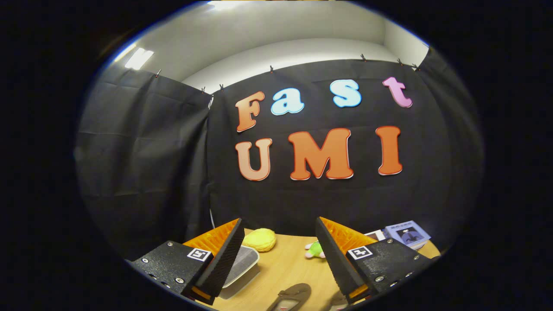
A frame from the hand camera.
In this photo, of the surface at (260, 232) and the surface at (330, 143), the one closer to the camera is the surface at (260, 232).
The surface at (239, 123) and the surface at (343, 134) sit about 30.4 inches from each other.
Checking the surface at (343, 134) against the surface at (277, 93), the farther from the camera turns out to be the surface at (277, 93).
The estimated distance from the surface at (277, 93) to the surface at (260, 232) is 39.7 inches.
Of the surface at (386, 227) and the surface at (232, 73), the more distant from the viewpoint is the surface at (232, 73).
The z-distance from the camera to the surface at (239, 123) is 41.6 inches.
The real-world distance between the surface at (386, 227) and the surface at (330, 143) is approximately 23.4 inches.
